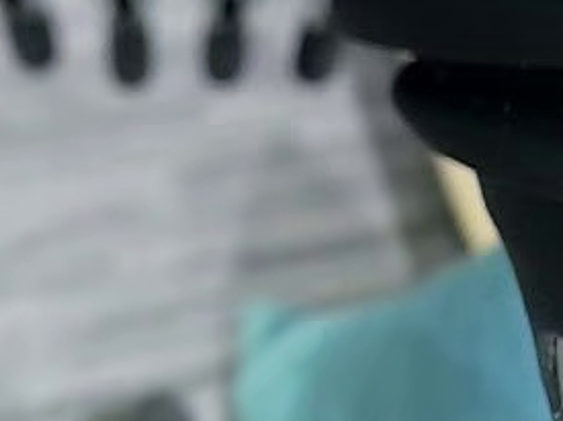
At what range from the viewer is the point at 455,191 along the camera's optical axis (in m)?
0.646

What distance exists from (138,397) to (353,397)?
20.3cm

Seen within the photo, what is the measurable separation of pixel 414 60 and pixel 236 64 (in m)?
0.105

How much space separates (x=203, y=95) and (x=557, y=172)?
1.839 feet

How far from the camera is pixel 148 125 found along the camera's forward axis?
1.948ft

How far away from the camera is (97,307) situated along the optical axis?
0.541 meters

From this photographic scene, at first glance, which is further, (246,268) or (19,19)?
(246,268)

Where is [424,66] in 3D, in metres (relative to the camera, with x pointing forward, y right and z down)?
(0.091, 0.020, -0.020)

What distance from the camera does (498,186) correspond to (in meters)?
0.095

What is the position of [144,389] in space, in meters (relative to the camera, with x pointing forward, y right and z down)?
(0.532, -0.116, 0.151)

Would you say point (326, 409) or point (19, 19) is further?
point (326, 409)

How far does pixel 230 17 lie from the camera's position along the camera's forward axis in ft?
0.552

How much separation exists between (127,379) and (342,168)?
0.920 feet

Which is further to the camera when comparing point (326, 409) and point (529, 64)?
point (326, 409)

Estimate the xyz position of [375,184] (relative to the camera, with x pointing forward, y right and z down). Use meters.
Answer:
(0.634, 0.089, -0.025)

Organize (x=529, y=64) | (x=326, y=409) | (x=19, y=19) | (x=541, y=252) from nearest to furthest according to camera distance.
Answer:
1. (x=529, y=64)
2. (x=541, y=252)
3. (x=19, y=19)
4. (x=326, y=409)

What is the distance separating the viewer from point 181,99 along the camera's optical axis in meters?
0.608

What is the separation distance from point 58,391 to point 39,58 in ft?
1.423

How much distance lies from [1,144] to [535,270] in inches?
21.46

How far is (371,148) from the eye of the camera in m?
0.644

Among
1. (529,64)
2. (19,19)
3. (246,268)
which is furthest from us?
(246,268)

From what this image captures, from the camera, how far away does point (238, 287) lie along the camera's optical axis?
1.883ft

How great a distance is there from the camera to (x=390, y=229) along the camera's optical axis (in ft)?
2.047
